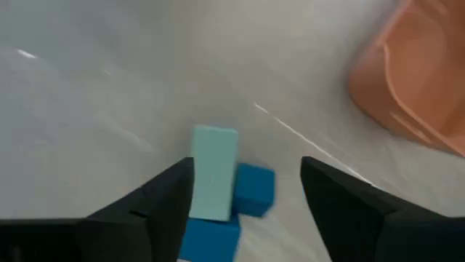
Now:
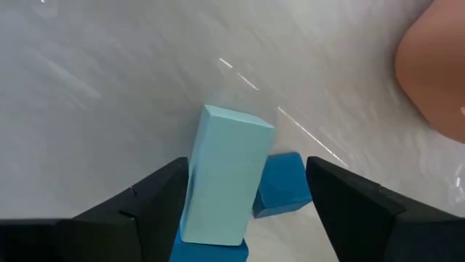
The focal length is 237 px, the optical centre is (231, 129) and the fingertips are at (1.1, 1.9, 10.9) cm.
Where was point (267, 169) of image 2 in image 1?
[240, 173]
